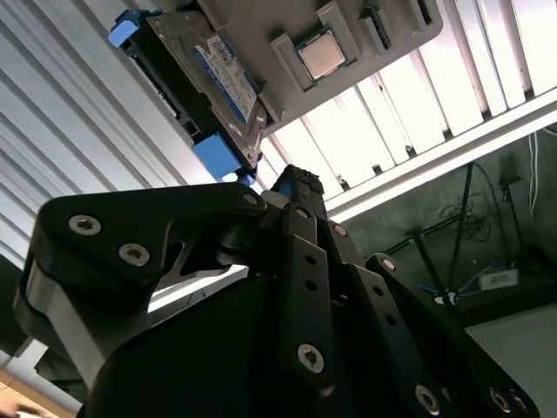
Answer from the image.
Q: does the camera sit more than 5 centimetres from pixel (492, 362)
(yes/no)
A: yes
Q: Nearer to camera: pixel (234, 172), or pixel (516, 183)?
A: pixel (234, 172)
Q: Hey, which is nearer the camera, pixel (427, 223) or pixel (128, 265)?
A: pixel (128, 265)
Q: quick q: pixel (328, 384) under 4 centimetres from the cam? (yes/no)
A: no
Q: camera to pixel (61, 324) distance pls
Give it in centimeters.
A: 7.1 centimetres
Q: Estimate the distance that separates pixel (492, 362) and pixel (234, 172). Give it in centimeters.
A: 16.7 centimetres
